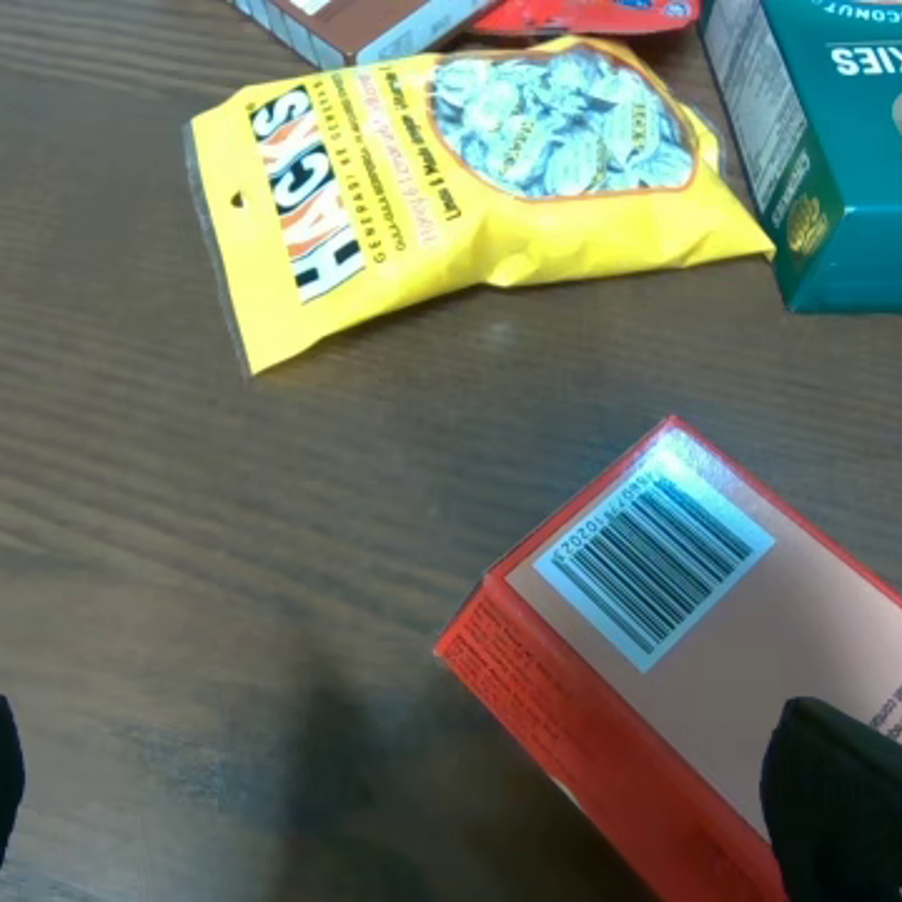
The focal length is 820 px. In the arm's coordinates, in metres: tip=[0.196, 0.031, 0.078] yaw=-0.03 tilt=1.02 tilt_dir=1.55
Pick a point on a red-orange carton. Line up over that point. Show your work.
Red-orange carton: at (675, 612)
Going straight down, the gripper lands at: (384, 839)
Error right in the picture ≈ 0.055 m
Error up in the picture ≈ 0.035 m
Picture right, in the arm's axes = (cos(yaw), sin(yaw)) = (cos(-0.03), sin(-0.03)) = (1.000, -0.030)
Picture up, in the arm's axes = (-sin(yaw), cos(yaw)) = (0.030, 1.000)
Move = error right × picture right + error up × picture up = 0.055 × (1.000, -0.030) + 0.035 × (0.030, 1.000) = (0.056, 0.033) m
New position = tip + move = (0.196, 0.031) + (0.056, 0.033) = (0.252, 0.064) m
Length of the move = √(0.056² + 0.033²) = 0.065 m
Lined up before moving (within 0.02 m)? 0.065 ≥ 0.02, so no
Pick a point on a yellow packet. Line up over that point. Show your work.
Yellow packet: at (419, 176)
Going straight down, the gripper lands at: (384, 839)
Error right in the picture ≈ 0.009 m
Error up in the picture ≈ 0.173 m
Picture right, in the arm's axes = (cos(yaw), sin(yaw)) = (cos(-0.03), sin(-0.03)) = (1.000, -0.030)
Picture up, in the arm's axes = (-sin(yaw), cos(yaw)) = (0.030, 1.000)
Move = error right × picture right + error up × picture up = 0.009 × (1.000, -0.030) + 0.173 × (0.030, 1.000) = (0.014, 0.173) m
New position = tip + move = (0.196, 0.031) + (0.014, 0.173) = (0.210, 0.204) m
Length of the move = √(0.014² + 0.173²) = 0.174 m
Lined up before moving (within 0.02 m)? 0.174 ≥ 0.02, so no
